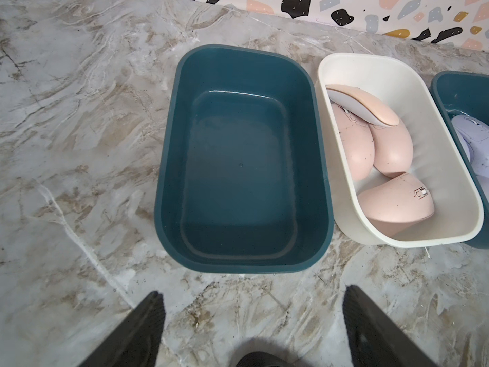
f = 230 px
### left shift needed to align gripper with the white bin at column 439, row 171? (Y/N)
N

### How much more must the gripper move forward for its fingers to be level with the white bin at column 439, row 171?
19.6 cm

